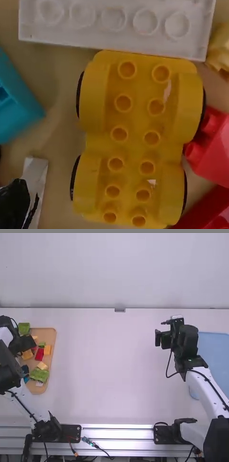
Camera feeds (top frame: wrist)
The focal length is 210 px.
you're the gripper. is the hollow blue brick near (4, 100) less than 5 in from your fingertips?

yes

